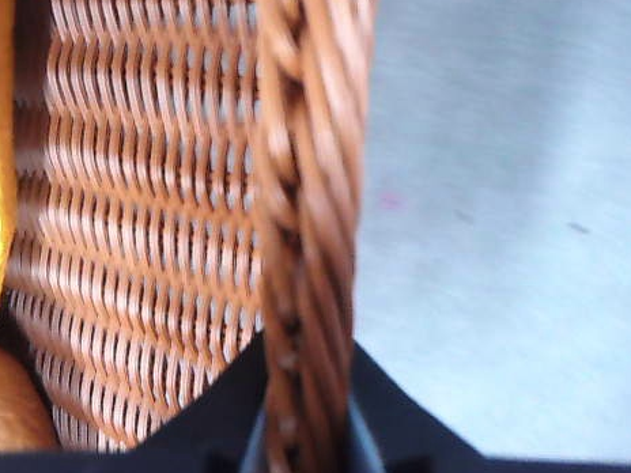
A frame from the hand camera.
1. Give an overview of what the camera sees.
A woven basket with a thick braided rim fills the left and middle of the view, with parts of a yellow object and a brownish-orange object at the left edge. To the right is a pale grey surface with a few small marks. Dark gripper parts show along the bottom, around the rim.
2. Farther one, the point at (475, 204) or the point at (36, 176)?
The point at (475, 204)
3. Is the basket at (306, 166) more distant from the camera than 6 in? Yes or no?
No
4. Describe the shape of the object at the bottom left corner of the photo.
The part of it in view has a rounded, curved outline.
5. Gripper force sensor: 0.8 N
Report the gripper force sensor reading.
The gripper force sensor reads 0.8 N.
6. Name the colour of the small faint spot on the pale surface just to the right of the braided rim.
Pink
